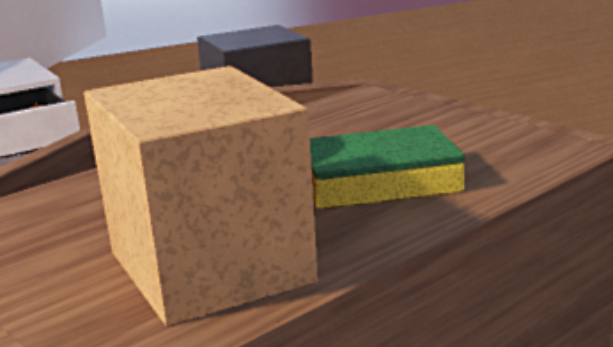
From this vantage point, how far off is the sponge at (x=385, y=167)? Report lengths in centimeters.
roughly 54 cm
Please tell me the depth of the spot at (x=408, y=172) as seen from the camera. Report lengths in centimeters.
roughly 54 cm
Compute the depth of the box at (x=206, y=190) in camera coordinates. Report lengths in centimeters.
roughly 41 cm
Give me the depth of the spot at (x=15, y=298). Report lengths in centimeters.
roughly 46 cm
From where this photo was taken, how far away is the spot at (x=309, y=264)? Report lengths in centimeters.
roughly 45 cm
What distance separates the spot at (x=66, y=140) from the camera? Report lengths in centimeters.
roughly 69 cm
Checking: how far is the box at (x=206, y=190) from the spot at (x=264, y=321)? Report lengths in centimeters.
roughly 7 cm
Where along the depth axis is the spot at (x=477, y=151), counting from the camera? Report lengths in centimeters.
roughly 62 cm
